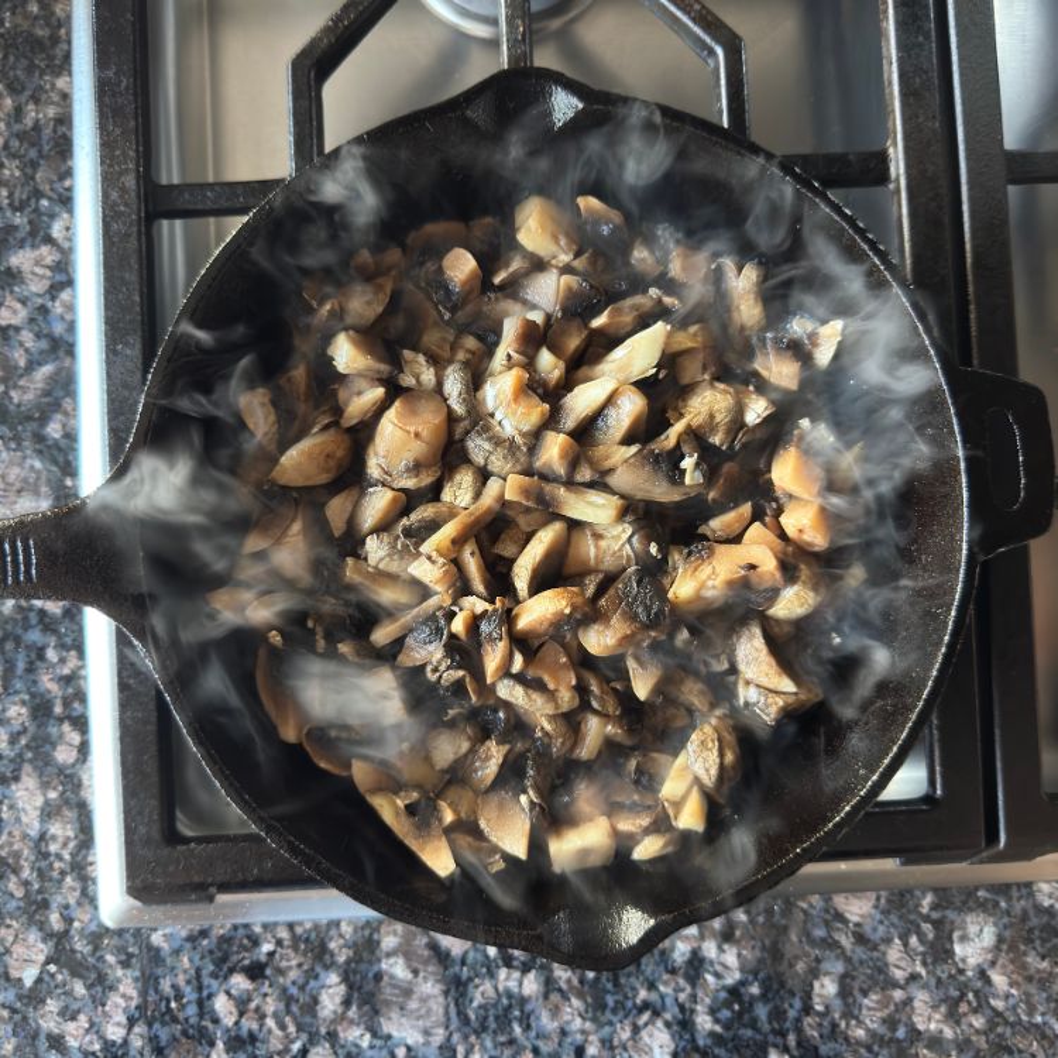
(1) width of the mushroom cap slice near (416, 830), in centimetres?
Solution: Close to 1.7 cm.
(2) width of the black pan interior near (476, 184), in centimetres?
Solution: Close to 30.3 cm.
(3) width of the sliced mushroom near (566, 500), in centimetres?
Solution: Close to 1.1 cm.
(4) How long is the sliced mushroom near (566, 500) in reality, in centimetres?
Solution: I'd guess 4.2 cm.
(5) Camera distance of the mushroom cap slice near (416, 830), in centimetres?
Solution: Somewhere near 54.9 cm.
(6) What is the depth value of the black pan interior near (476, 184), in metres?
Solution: It's about 0.560 m away.
